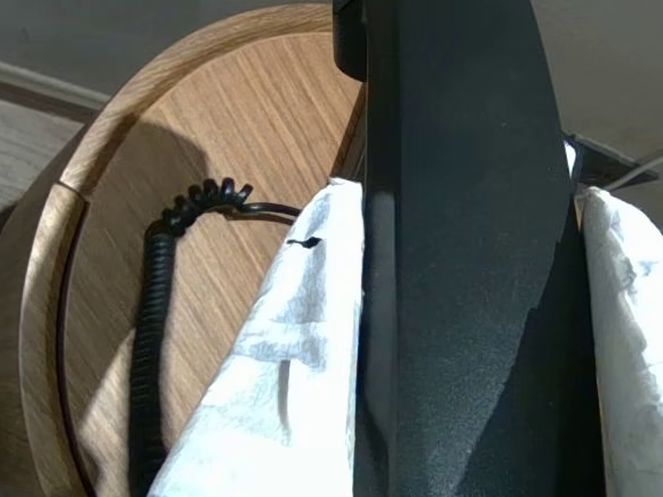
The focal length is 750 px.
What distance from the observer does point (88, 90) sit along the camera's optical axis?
86.0 centimetres

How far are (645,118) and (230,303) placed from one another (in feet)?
1.820

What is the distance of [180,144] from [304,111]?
0.273 ft

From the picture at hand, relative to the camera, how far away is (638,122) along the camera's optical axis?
2.570 ft

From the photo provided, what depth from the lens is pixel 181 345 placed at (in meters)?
0.391

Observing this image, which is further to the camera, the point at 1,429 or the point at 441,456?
the point at 1,429

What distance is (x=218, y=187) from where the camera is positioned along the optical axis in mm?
412

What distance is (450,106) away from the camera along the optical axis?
0.373ft

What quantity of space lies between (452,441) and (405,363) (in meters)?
0.011

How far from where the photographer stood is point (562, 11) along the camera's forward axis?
1.951 feet

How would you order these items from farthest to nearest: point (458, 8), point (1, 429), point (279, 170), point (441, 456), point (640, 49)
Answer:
point (640, 49), point (279, 170), point (1, 429), point (458, 8), point (441, 456)

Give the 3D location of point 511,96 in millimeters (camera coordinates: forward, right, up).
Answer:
(117, 29, 24)

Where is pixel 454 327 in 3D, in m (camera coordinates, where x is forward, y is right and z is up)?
(0.095, 0.016, -0.010)

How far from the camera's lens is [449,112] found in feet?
0.370

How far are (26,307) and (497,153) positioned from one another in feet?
0.933

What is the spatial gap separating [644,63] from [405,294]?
25.76 inches

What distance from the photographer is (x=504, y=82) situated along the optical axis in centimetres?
11.8

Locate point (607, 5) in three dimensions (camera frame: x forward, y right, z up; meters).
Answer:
(0.579, 0.222, 0.195)

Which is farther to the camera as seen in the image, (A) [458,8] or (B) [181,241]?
(B) [181,241]

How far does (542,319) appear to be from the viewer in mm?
98

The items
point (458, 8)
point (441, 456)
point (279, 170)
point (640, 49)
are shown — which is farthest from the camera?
point (640, 49)

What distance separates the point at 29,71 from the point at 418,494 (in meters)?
0.841

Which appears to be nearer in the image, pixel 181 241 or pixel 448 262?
pixel 448 262
